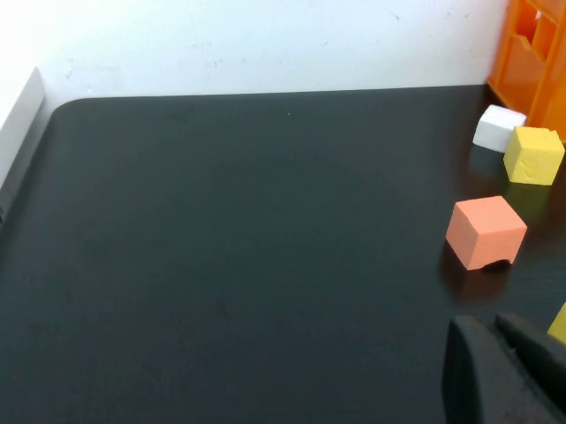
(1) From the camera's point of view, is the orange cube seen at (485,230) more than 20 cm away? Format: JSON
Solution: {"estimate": true}
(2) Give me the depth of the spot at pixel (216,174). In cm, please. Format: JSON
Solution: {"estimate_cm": 48.1}
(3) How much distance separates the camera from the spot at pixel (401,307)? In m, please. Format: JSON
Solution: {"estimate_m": 0.363}
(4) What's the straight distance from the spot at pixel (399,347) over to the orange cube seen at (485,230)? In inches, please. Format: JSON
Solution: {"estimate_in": 4.0}
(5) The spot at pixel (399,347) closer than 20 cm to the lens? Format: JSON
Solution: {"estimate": false}
